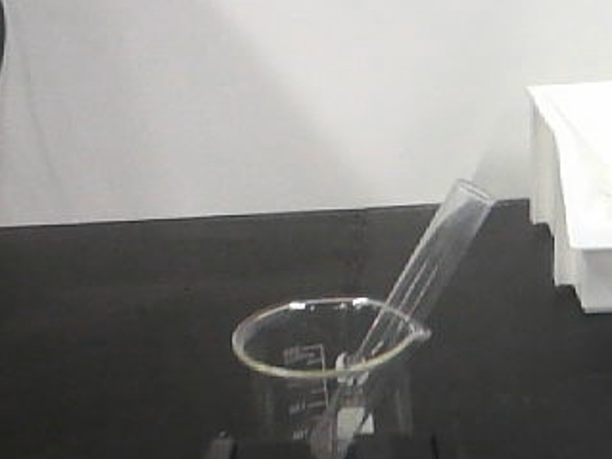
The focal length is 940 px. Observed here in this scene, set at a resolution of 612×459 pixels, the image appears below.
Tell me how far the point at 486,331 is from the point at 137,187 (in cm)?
42.2

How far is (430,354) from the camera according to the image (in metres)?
0.583

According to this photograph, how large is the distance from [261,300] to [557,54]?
350mm

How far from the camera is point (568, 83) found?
0.833 metres

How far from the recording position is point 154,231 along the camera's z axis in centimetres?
87.4

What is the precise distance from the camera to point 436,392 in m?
0.537

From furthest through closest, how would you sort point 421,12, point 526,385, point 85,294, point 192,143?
point 192,143, point 421,12, point 85,294, point 526,385

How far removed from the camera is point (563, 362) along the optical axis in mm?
558

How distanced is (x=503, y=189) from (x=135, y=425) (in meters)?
0.457

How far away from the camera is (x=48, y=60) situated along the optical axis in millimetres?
877

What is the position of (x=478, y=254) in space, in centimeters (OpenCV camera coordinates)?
(13.7, 2.0, 73.9)

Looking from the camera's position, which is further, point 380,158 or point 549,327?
point 380,158

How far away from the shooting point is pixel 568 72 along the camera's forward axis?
2.720 ft

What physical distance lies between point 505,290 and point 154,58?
39.7 centimetres

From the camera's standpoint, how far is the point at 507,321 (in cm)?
61.9

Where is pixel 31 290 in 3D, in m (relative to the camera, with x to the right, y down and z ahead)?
(-0.218, 0.050, 0.760)

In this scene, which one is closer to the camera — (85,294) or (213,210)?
(85,294)

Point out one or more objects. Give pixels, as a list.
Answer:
- black cable (0, 33)
- glass beaker (288, 390)
